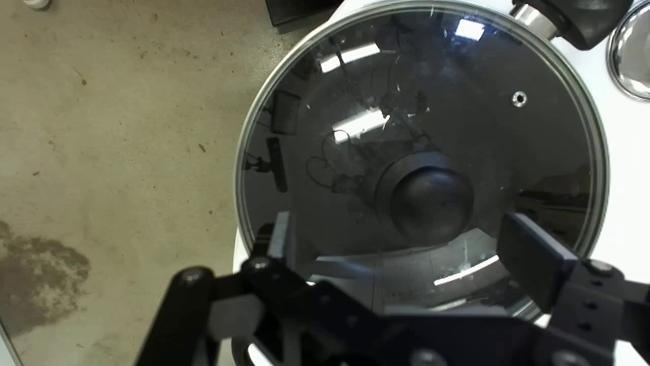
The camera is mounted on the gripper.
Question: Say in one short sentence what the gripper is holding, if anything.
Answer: The gripper isn't holding anything.

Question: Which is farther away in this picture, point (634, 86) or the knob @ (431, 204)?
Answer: Point (634, 86).

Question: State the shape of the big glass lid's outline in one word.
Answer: Round

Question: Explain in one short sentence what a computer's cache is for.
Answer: A cache keeps frequently used data close at hand so it can be accessed faster.

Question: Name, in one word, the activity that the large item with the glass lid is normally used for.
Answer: Cooking

